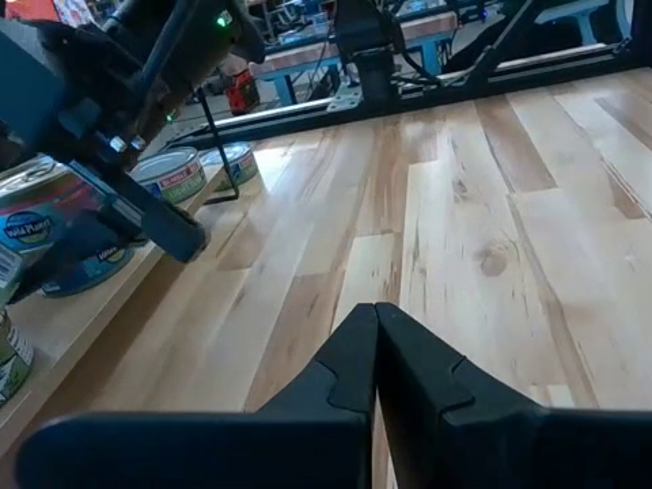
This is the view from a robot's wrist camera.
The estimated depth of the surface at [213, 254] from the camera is 0.427 m.
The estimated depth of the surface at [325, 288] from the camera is 0.336 m.
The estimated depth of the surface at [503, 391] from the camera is 0.062 m.
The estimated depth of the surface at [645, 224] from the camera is 0.302 m.
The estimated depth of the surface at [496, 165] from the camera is 0.438 m.
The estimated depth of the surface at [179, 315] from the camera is 0.353 m.
